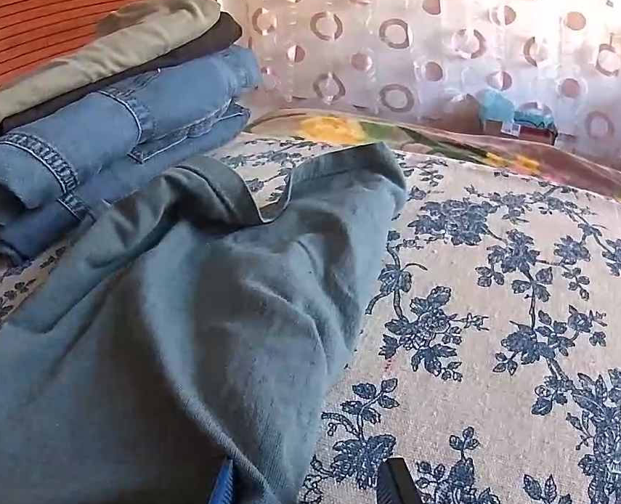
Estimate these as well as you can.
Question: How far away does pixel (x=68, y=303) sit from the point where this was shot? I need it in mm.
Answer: 209

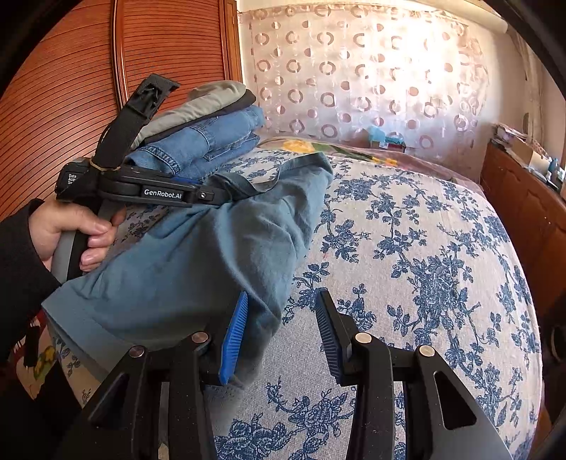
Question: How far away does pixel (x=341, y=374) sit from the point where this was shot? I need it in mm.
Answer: 65

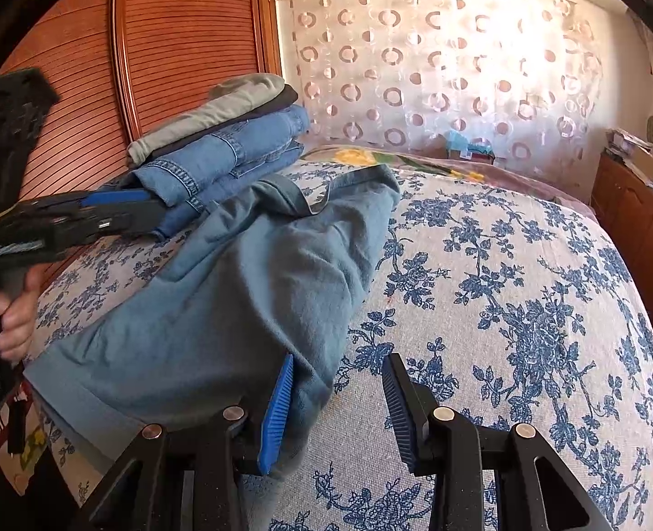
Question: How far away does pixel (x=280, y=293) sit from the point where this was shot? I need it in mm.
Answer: 173

